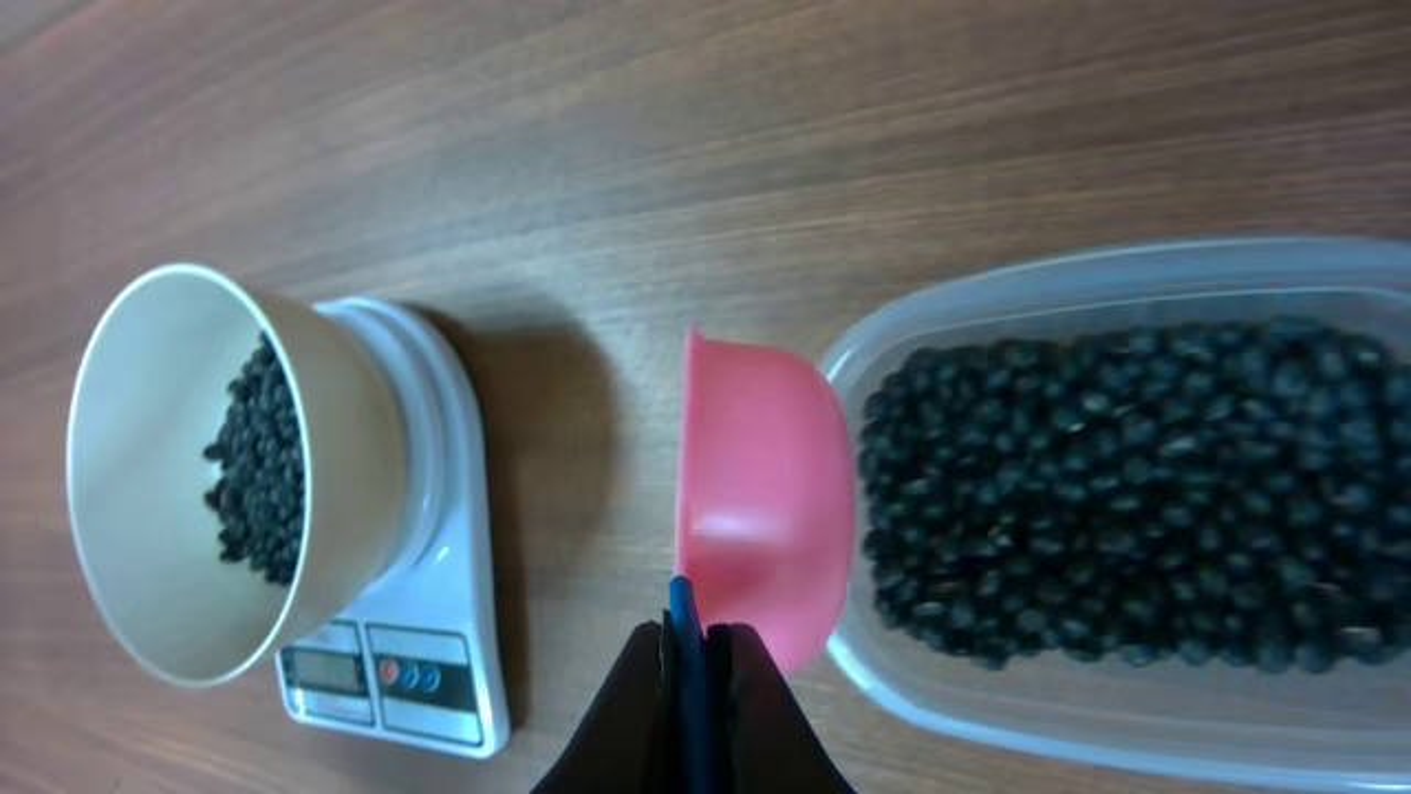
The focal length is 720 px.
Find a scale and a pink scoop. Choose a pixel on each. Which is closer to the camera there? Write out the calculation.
Scale: pixel (389, 676), depth ≈ 34.7 cm
Pink scoop: pixel (766, 459), depth ≈ 13.0 cm
Depths: 13.0 < 34.7
Answer: pink scoop
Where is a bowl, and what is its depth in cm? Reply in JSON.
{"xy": [199, 616], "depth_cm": 31.7}
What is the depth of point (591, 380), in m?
0.32
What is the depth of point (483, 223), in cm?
34.2
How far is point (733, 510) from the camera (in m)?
0.12
